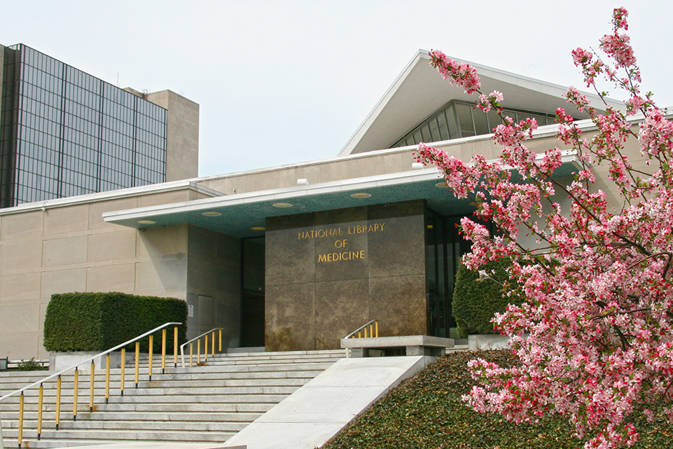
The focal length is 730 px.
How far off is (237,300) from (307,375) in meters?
8.38

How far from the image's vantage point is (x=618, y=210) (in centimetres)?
1478

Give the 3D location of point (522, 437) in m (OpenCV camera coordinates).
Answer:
(2.06, 2.36, 8.02)

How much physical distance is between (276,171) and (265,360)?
23.6ft

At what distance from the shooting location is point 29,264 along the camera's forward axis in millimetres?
20479

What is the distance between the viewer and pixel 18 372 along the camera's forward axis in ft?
50.4

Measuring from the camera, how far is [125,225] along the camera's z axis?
18.9m

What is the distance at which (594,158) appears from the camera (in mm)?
15909

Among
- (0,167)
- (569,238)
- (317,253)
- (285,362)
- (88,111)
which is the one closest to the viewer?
(569,238)

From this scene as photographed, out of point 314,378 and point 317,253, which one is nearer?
point 314,378

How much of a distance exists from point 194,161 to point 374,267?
65.2 m

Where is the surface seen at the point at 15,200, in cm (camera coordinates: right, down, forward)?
(-2635, -194, 6043)

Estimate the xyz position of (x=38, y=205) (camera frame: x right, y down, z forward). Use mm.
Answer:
(-8425, -530, 20808)

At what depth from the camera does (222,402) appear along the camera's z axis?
11406 millimetres

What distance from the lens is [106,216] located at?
60.3 ft

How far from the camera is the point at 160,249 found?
1882 centimetres

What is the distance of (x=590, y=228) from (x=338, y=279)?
1248 cm

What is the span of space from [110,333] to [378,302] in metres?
6.00

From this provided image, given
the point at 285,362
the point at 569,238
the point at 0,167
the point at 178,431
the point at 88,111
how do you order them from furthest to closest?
the point at 88,111, the point at 0,167, the point at 285,362, the point at 178,431, the point at 569,238

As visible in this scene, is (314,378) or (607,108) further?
(314,378)

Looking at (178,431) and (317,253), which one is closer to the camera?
(178,431)

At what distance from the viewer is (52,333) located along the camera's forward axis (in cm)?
1625

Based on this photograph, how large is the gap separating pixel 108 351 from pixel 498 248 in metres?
9.15
